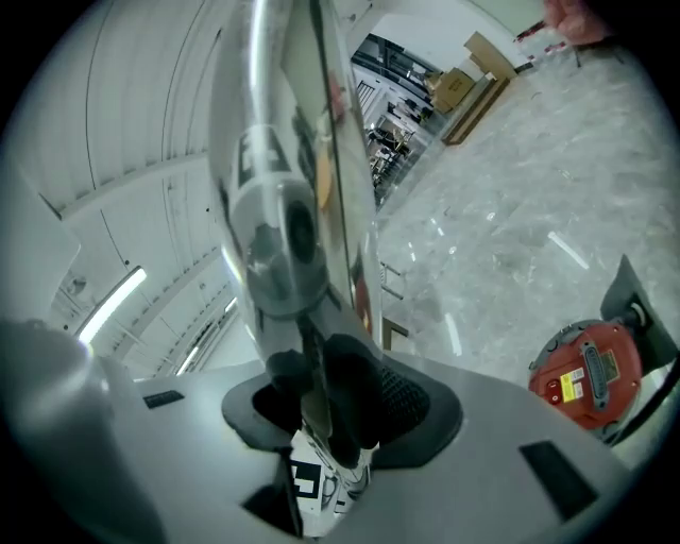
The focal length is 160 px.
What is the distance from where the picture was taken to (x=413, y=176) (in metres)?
3.10

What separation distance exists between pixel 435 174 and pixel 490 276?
251.3 centimetres

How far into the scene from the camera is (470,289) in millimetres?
937

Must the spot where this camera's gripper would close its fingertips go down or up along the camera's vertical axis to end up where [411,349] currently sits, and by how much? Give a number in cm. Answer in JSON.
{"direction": "down", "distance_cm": 55.9}

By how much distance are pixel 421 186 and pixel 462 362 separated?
124.22 inches

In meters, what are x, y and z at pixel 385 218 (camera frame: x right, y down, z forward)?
(1.106, -1.374, 3.916)

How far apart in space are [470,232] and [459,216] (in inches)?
13.16

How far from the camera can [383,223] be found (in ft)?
13.08

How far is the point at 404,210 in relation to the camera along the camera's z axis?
118.75 inches

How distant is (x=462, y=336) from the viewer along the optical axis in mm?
818

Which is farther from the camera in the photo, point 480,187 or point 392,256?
point 392,256

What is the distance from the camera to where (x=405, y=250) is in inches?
85.21

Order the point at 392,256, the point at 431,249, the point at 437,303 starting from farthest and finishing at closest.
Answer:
the point at 392,256
the point at 431,249
the point at 437,303

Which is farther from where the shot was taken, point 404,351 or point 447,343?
point 404,351

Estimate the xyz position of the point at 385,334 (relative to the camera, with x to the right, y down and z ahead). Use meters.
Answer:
(0.333, 0.478, 1.168)

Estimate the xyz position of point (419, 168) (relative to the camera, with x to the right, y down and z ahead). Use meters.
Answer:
(1.680, -2.257, 2.943)

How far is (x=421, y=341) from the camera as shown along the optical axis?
43.54 inches

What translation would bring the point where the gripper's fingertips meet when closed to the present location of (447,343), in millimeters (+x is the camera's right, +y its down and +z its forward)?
(697, 414, 779)

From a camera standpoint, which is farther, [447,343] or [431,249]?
[431,249]

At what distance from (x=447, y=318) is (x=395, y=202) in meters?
3.30

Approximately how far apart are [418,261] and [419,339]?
0.91 m

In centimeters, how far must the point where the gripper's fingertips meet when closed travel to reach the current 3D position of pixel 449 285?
134.7

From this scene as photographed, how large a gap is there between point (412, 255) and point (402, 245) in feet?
1.48

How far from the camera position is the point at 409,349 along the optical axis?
3.841 ft

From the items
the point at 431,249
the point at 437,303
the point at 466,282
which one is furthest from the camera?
the point at 431,249

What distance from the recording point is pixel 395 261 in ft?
7.42
